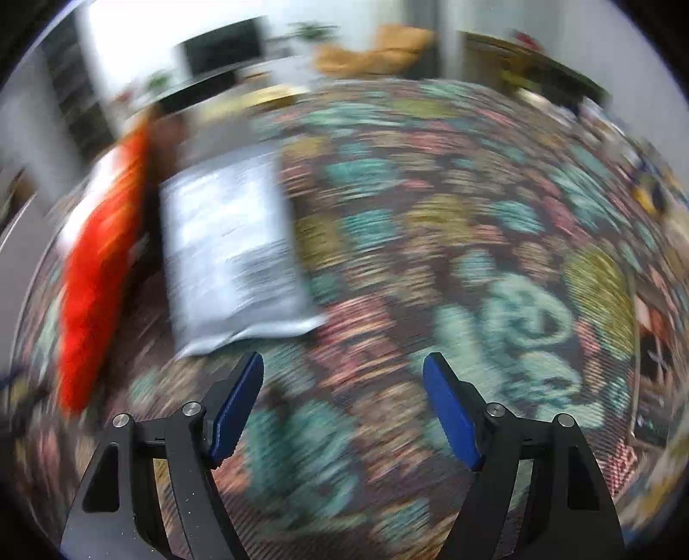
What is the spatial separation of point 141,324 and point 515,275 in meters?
0.274

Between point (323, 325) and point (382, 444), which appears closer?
point (382, 444)

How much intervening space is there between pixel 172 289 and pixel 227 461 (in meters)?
0.130

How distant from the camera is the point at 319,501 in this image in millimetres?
95

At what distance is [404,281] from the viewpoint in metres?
0.162

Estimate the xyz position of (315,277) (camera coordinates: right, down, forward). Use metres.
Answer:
(-0.017, -0.005, 0.170)

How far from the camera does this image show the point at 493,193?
211 mm

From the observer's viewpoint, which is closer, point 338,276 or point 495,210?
point 338,276

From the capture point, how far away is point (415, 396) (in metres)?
0.122

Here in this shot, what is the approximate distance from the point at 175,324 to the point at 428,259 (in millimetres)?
178

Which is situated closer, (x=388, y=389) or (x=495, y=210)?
(x=388, y=389)

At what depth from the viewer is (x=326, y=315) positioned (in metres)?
0.153

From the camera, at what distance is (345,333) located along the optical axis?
14.6 cm

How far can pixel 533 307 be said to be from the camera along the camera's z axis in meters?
0.142

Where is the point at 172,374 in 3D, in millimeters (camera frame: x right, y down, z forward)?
(-107, 56, 137)

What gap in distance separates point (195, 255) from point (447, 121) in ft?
1.199

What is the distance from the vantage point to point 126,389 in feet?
0.425
